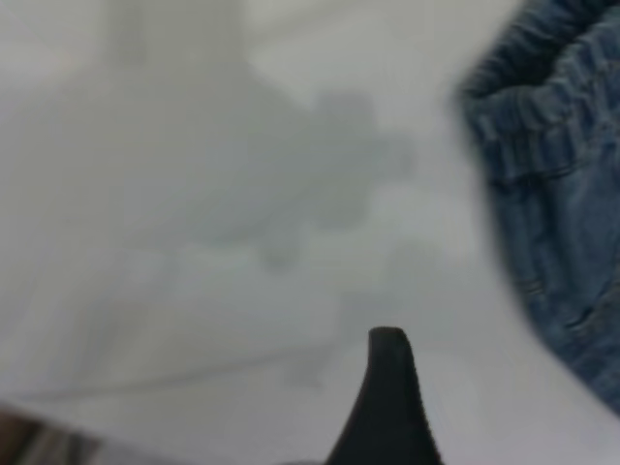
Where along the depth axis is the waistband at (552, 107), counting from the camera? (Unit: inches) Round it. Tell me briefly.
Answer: The z-distance from the camera to the waistband at (552, 107) is 9 inches.
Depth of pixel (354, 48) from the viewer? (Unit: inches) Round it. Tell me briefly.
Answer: Pixel (354, 48) appears at a camera distance of 9 inches.
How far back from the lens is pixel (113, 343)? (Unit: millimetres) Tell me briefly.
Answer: The depth of pixel (113, 343) is 255 millimetres.
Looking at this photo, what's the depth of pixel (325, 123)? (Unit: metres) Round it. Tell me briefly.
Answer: The z-distance from the camera to pixel (325, 123) is 0.24 metres.
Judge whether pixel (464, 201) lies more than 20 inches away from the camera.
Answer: no
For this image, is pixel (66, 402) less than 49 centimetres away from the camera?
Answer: yes
